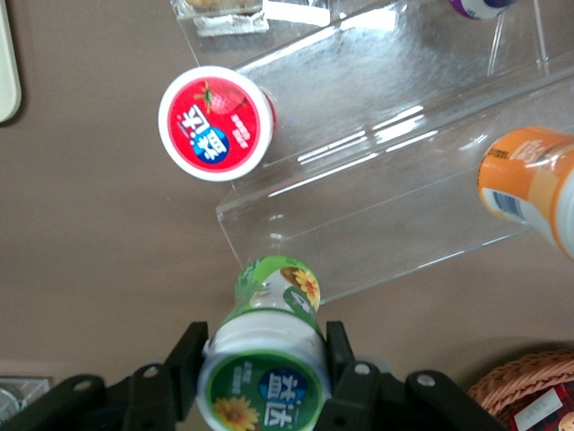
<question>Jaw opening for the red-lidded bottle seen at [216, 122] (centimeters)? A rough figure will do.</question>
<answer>It measures about 6 cm.</answer>
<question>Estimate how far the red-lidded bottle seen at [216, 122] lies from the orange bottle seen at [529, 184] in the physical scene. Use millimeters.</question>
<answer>It's about 143 mm.</answer>
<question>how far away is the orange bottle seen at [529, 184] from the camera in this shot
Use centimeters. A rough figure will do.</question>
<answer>Estimated at 15 cm.</answer>
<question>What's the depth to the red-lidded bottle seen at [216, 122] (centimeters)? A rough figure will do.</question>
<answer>I'd estimate 17 cm.</answer>
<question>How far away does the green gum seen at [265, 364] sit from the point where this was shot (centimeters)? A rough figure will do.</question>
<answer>Approximately 13 cm.</answer>
